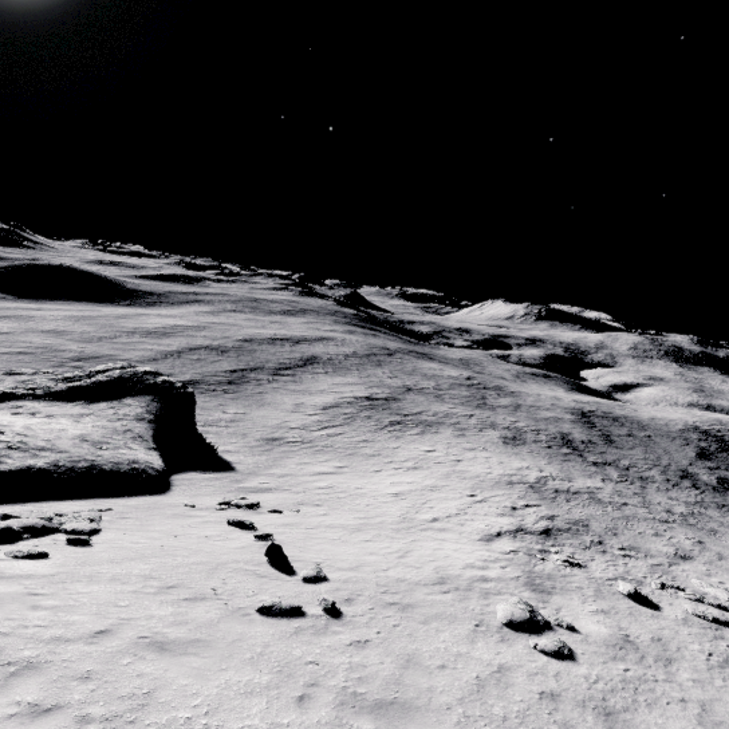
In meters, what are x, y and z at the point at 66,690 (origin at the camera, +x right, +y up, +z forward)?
(-4.67, -5.13, 6.94)

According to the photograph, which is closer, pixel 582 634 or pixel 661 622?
pixel 582 634

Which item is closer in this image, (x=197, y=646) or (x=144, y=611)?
(x=197, y=646)

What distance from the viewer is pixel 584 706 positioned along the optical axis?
8942 millimetres

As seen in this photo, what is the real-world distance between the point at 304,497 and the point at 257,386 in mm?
34878

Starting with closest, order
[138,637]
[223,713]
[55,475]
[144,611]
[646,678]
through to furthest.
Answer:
[223,713] < [138,637] < [144,611] < [646,678] < [55,475]

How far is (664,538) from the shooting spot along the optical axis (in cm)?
2462

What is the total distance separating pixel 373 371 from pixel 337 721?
6335cm

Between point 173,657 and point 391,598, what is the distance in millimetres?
6206

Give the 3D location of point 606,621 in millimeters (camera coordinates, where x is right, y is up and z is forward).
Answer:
(7509, -7999, 13261)

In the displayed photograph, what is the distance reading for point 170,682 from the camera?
759 cm

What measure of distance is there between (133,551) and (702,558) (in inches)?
1059

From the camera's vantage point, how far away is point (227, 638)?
9187mm

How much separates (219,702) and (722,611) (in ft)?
59.4

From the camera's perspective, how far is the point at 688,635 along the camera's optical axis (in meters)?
13.1

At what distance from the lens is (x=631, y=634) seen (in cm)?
1262

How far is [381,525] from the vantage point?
20.2 m

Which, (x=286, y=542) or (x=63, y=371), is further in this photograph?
(x=63, y=371)

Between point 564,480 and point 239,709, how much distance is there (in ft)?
105

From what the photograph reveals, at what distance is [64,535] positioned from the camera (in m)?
14.3

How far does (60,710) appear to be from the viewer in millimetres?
6555

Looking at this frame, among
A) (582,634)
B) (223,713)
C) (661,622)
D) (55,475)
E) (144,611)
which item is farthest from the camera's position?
(55,475)

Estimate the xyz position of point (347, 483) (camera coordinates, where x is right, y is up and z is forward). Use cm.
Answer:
(-105, -765, 2753)
